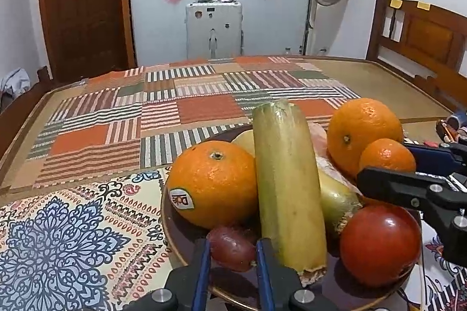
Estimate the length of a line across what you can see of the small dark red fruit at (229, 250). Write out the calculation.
Physical size ≈ 1.9 cm
Edges: (223, 266), (238, 230)
Size in pixels = √((238 − 223)² + (266 − 230)²) = 39 px
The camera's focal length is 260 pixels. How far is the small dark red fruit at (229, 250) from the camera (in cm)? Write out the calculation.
Distance from the camera = focal length × physical size / size in pixels = 260 × 1.9 / 39 = 12.7 cm
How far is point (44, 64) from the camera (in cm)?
189.0
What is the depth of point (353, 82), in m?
1.018
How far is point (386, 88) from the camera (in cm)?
101.3
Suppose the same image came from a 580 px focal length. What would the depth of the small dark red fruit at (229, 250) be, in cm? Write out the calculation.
Distance from the camera = focal length × physical size / size in pixels = 580 × 1.9 / 39 = 28.3 cm
